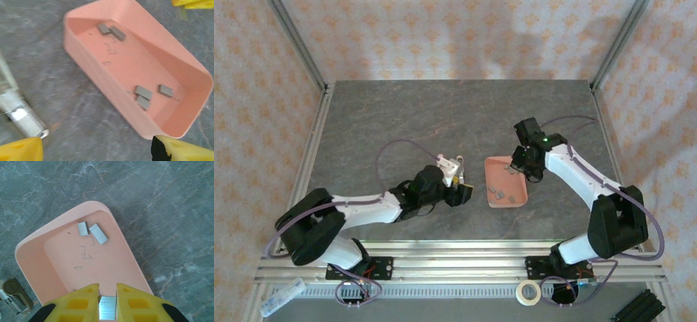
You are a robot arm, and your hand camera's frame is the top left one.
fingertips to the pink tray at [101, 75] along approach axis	0.103 m
